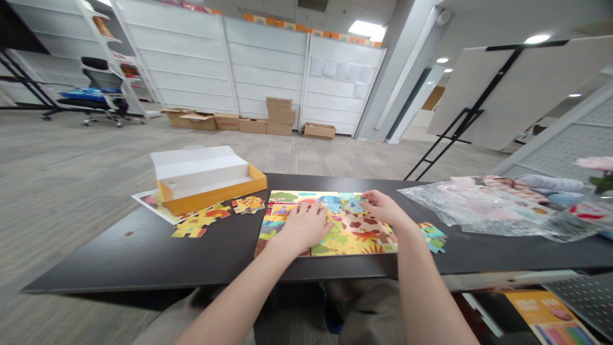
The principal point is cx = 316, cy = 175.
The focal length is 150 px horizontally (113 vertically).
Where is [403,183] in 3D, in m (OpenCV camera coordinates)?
(0.723, 0.089, 1.232)

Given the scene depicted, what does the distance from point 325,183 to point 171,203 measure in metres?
1.22

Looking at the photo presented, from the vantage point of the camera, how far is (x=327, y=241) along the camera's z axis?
315 mm

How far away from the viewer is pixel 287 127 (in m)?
2.61

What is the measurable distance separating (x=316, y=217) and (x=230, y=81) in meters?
3.00

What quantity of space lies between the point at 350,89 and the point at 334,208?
115.08 inches

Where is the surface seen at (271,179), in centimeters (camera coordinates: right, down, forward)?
(-41.4, 6.0, 137.1)

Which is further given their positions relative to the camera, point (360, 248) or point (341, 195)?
point (341, 195)

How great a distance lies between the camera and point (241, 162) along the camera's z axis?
49.7 cm

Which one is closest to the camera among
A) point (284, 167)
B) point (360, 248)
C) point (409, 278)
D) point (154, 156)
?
point (409, 278)

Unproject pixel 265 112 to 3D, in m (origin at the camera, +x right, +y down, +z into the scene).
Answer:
(-0.818, -1.326, 2.380)

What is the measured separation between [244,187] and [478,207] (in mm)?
710

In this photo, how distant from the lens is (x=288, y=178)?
145.8 cm

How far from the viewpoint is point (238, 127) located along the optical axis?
259.9cm

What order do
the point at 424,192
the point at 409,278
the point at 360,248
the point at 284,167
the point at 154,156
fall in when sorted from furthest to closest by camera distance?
the point at 284,167 > the point at 424,192 > the point at 154,156 > the point at 360,248 > the point at 409,278

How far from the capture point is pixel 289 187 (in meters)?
1.43

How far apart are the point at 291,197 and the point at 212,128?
2.83 m

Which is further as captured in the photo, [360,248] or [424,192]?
[424,192]

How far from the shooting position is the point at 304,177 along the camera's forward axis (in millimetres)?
1522

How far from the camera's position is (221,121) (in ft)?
8.33

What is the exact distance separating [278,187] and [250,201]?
3.406 feet

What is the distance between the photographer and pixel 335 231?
1.116 feet

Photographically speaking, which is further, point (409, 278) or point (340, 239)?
point (340, 239)
